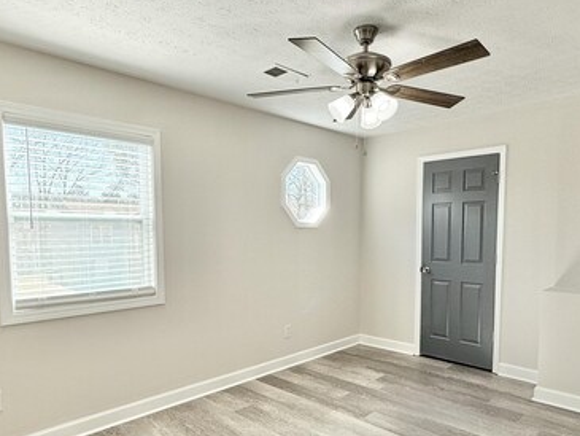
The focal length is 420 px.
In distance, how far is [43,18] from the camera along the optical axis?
7.65 ft

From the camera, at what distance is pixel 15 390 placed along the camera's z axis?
2.55 m

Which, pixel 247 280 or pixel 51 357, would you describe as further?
pixel 247 280

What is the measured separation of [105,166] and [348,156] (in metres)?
2.67

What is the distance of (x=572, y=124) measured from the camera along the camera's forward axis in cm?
334

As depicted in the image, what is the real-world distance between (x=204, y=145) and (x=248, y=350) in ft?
6.04

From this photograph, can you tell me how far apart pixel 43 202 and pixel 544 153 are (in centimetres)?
380

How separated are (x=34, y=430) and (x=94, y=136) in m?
1.90

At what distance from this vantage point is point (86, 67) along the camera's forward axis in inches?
116

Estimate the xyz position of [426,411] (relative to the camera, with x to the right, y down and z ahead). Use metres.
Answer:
(1.03, 1.46, 2.95)

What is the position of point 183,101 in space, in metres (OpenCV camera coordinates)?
(-0.81, -0.88, 3.42)

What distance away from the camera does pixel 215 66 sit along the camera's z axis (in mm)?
2907

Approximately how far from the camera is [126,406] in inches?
117

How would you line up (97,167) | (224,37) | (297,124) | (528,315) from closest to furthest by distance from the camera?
(224,37) < (97,167) < (528,315) < (297,124)

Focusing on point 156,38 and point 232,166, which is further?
point 232,166

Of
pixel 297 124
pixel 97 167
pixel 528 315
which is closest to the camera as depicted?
pixel 97 167

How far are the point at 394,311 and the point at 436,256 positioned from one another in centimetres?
81

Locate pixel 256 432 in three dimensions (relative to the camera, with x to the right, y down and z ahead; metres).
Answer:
(-0.22, 1.46, 2.72)

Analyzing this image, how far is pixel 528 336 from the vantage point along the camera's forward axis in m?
3.52

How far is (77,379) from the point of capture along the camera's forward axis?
2782mm

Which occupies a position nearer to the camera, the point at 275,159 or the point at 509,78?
the point at 509,78

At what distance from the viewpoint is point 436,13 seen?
2.17 meters

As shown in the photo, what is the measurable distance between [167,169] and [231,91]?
780mm
